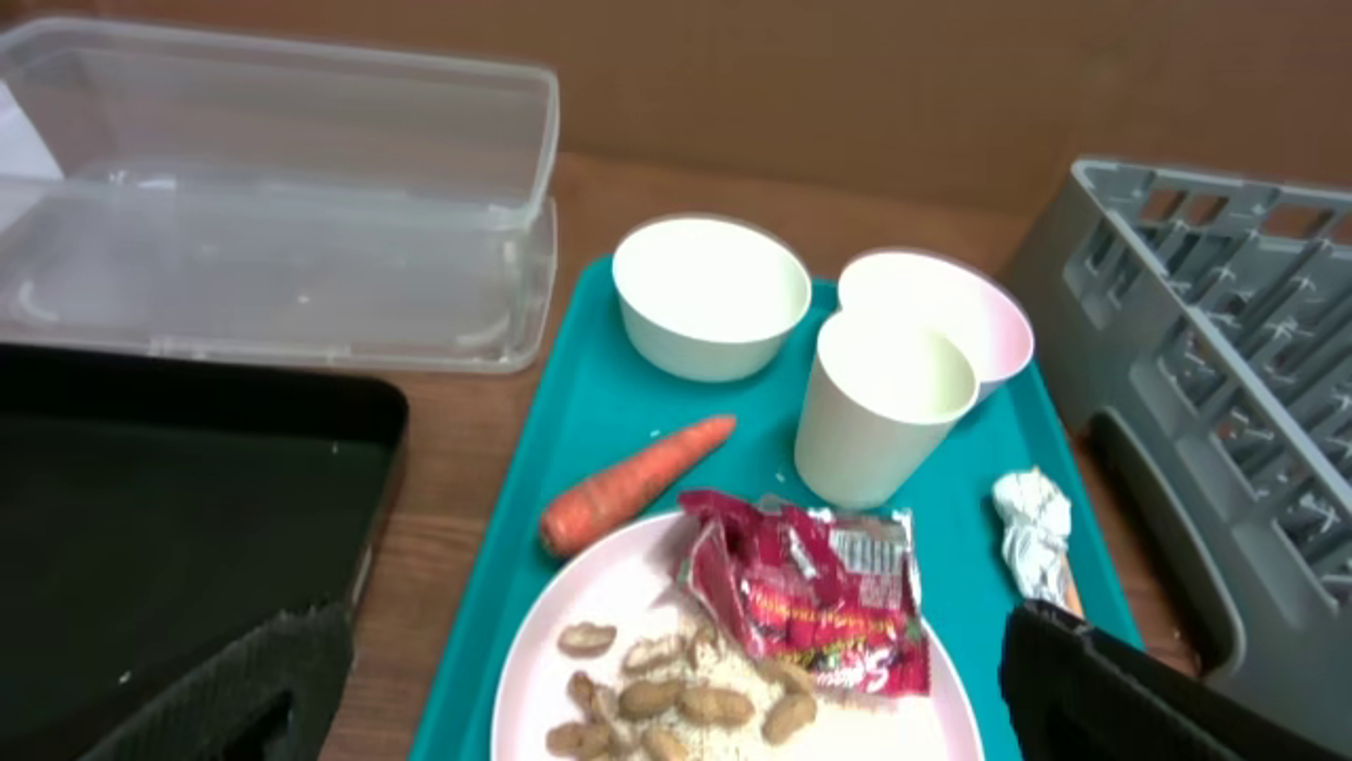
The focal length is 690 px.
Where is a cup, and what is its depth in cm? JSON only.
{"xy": [894, 379], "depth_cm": 35.5}
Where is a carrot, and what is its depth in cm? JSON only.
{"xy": [622, 489], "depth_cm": 31.8}
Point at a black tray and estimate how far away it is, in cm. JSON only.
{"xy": [199, 476], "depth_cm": 32.0}
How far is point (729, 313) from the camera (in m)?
0.44
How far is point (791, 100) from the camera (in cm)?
56.0
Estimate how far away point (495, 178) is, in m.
0.50
